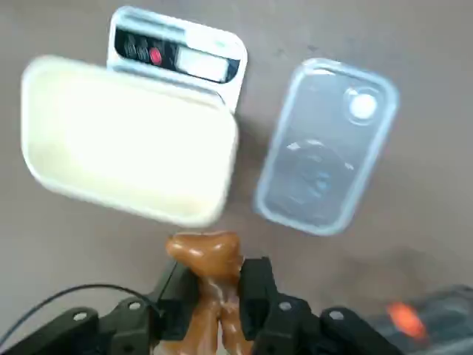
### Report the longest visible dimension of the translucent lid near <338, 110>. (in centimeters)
19.3

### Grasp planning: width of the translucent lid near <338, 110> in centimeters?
11.7

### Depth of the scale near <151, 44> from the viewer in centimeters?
30.1

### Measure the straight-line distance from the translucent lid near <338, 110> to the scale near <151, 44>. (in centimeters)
21.3

